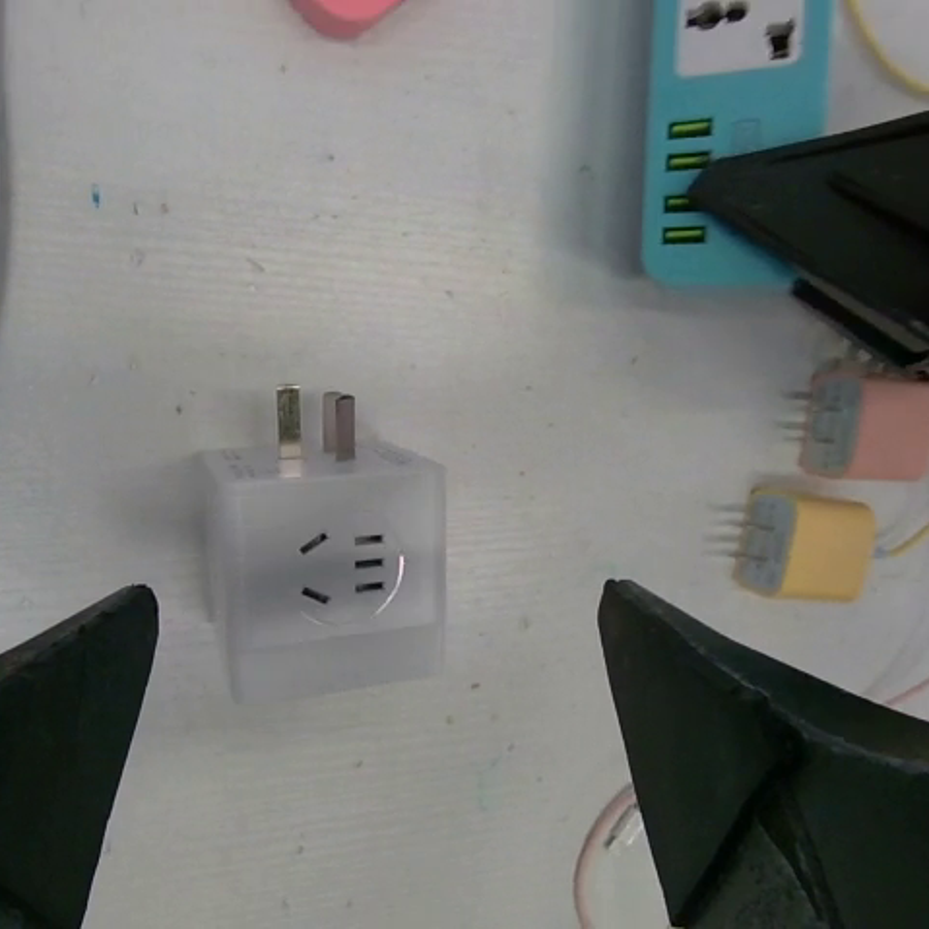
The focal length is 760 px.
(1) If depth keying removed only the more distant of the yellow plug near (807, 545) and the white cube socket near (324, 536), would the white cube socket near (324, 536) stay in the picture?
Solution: yes
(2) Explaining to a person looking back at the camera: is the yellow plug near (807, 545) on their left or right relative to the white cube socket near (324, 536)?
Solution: left
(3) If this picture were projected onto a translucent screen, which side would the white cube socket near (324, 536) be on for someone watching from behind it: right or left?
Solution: right
